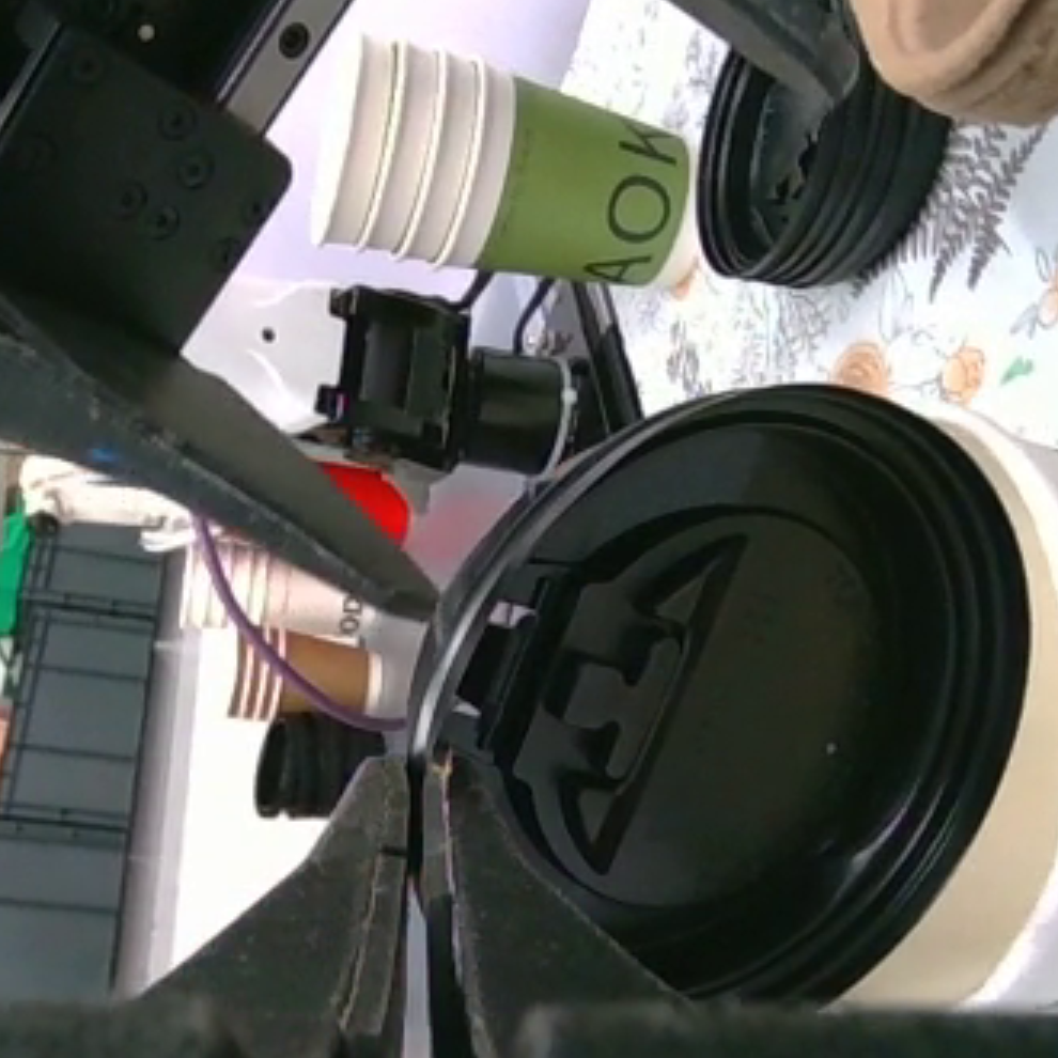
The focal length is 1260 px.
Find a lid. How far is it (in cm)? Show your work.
Position in the image: (755, 700)
Endpoints: (529, 548), (986, 809)
Apparent size = sqrt((986 - 529)^2 + (809 - 548)^2) = 526 px
True size: about 6.6 cm
Distance from the camera = focal length * true size / apparent size = 1260 * 6.6 / 526 = 15.8 cm
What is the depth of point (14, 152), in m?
0.186
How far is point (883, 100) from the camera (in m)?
0.358
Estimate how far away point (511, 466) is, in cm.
65.4
